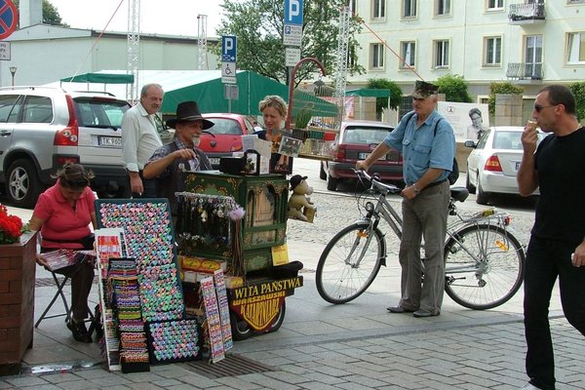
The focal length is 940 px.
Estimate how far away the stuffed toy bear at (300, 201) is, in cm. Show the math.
Endpoints: (305, 175), (301, 221)
Real size ~ 35.2 cm
Size in the image = sqrt((305 - 301)**2 + (221 - 175)**2) = 46 px
Distance from the camera = focal length * real size / size in the image = 940 * 35.2 / 46 = 719.3 cm
